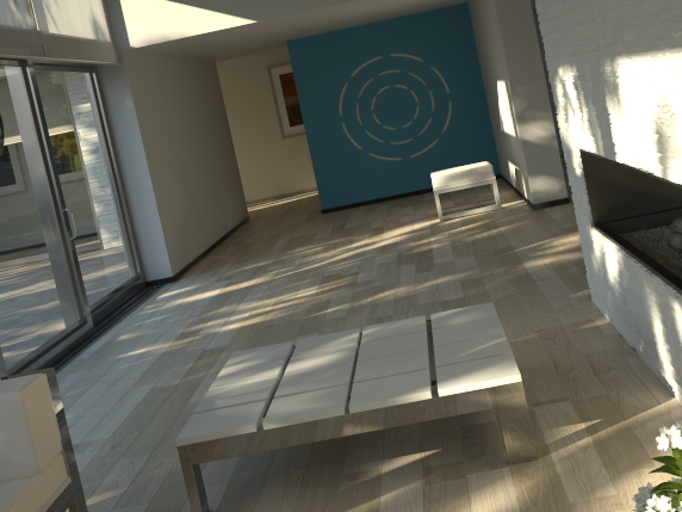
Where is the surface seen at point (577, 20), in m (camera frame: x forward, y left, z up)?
(4.35, -0.99, 0.98)

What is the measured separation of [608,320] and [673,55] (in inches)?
98.3

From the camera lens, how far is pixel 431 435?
4162 mm

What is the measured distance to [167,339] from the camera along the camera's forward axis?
285 inches

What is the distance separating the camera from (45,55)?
7776 millimetres

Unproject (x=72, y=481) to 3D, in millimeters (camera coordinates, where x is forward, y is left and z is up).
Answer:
(3703, 922, -770)

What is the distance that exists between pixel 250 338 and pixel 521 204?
171 inches

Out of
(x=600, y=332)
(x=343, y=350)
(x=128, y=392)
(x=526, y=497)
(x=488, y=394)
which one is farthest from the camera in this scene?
(x=128, y=392)

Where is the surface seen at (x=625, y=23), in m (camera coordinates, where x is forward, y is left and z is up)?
(3.49, -0.96, 0.78)

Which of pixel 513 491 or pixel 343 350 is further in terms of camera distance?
pixel 343 350

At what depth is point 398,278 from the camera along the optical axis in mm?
7675

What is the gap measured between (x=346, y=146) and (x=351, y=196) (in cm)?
63

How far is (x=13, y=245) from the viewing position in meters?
6.97

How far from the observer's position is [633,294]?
14.4ft

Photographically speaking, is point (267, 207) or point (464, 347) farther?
point (267, 207)

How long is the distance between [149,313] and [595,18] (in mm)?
5346

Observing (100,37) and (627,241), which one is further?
(100,37)

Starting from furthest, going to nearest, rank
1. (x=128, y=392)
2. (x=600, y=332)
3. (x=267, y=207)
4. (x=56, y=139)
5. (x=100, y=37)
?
(x=267, y=207) → (x=100, y=37) → (x=56, y=139) → (x=128, y=392) → (x=600, y=332)

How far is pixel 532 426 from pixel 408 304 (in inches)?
107

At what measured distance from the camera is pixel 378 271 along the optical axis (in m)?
8.17

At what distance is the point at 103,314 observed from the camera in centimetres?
864

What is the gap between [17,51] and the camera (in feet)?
23.7

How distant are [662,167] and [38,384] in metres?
2.16
